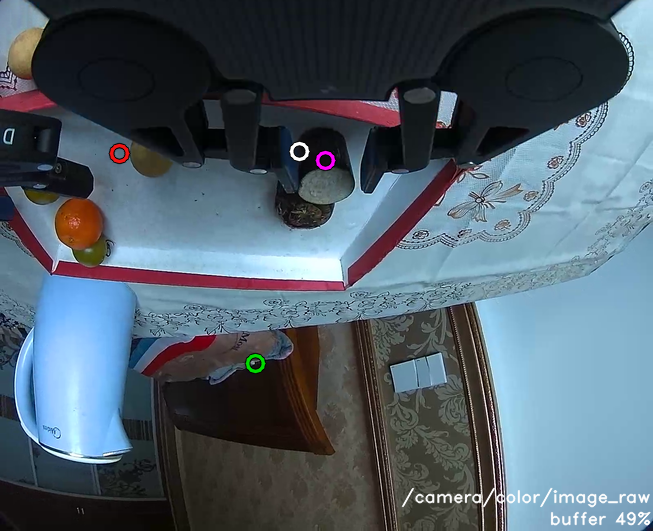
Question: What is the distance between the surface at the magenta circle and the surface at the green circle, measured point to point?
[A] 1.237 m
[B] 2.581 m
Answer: [A]

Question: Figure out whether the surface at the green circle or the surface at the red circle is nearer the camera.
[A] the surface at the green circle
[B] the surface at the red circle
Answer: [B]

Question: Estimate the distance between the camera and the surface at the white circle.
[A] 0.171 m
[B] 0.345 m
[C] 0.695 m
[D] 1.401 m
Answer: [A]

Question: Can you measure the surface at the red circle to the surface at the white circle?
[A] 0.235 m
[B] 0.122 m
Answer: [B]

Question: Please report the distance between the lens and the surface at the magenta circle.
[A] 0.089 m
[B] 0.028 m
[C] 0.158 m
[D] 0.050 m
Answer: [C]

